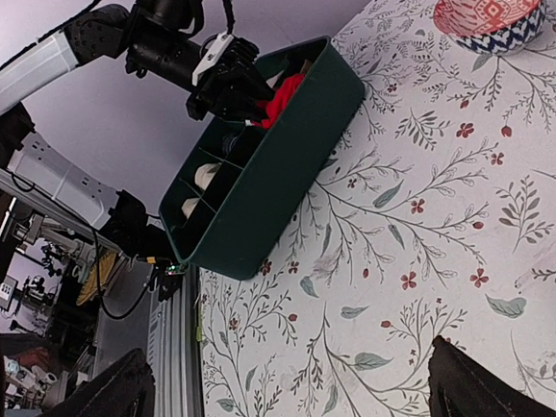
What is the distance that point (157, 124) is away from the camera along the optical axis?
65.6 cm

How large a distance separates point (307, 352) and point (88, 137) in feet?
2.132

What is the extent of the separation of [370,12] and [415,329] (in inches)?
20.12

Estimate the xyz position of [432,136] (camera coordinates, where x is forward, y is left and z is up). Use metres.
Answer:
(0.268, -0.139, 0.064)

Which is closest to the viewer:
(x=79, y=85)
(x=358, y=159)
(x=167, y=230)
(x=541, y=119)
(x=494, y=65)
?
(x=541, y=119)

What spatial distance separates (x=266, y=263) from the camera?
14.48 inches

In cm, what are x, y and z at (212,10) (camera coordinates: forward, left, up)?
(53.1, 12.6, 37.1)

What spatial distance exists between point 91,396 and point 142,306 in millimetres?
612

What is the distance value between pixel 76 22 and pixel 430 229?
0.425 metres

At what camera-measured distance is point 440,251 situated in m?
0.216

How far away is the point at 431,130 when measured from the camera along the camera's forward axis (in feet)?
0.892

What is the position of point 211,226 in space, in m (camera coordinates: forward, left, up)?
(0.321, 0.066, -0.018)

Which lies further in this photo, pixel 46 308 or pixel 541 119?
pixel 46 308

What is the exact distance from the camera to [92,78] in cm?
55.6

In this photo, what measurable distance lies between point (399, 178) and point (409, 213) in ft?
0.132

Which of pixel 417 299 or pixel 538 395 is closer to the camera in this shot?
pixel 538 395

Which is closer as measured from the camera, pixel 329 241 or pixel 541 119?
pixel 541 119

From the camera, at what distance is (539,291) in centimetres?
14.7

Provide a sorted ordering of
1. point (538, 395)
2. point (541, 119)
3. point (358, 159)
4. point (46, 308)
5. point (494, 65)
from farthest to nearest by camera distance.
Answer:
point (46, 308)
point (358, 159)
point (494, 65)
point (541, 119)
point (538, 395)

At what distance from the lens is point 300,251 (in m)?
0.335

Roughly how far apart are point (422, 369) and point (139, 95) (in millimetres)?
660

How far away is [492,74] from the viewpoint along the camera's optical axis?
0.240 m

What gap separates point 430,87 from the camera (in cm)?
29.6
